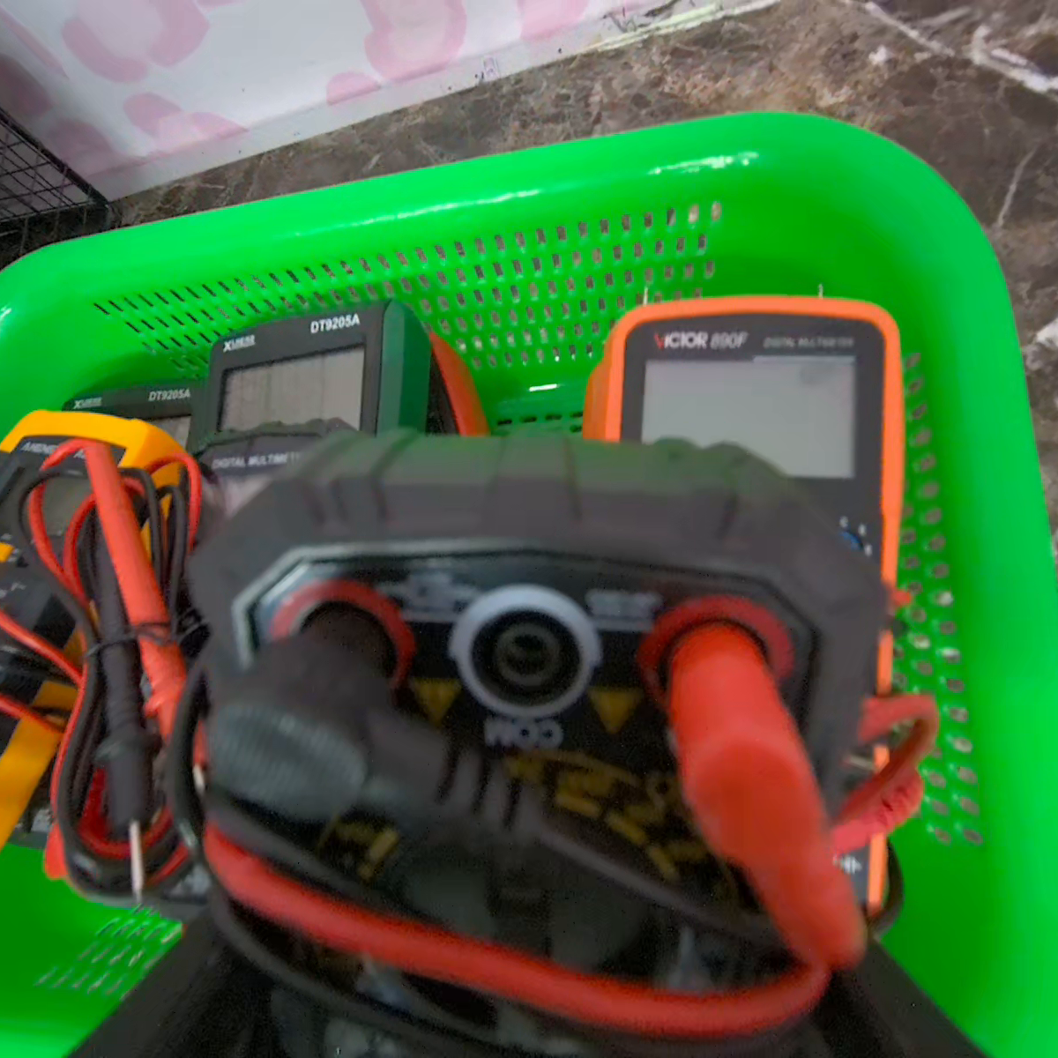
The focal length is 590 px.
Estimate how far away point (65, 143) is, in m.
0.360
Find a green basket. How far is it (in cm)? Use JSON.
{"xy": [523, 244], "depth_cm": 20.7}
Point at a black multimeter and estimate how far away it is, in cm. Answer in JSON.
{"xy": [353, 365], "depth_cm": 19.5}
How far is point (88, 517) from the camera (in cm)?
16.8
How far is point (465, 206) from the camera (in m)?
0.194
